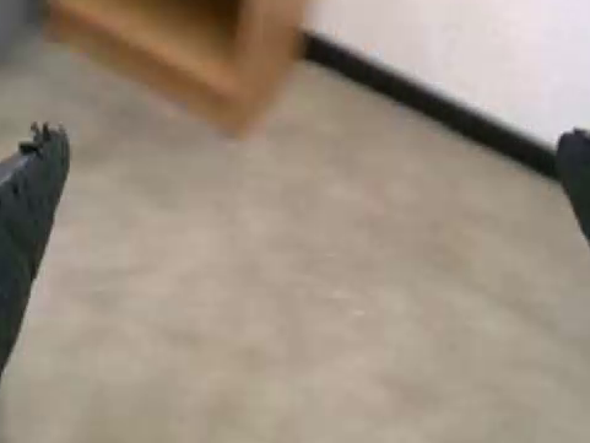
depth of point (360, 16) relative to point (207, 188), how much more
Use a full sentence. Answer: In this image, point (360, 16) is behind point (207, 188) by roughly 28.1 cm.
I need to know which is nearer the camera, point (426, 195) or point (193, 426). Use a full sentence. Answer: Between point (426, 195) and point (193, 426), the one that comes first in depth is point (193, 426).
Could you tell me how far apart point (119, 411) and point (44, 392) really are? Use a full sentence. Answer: From point (119, 411) to point (44, 392) it is 8.1 cm.
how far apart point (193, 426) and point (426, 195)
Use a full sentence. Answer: distance from point (193, 426) to point (426, 195) is roughly 54.8 cm
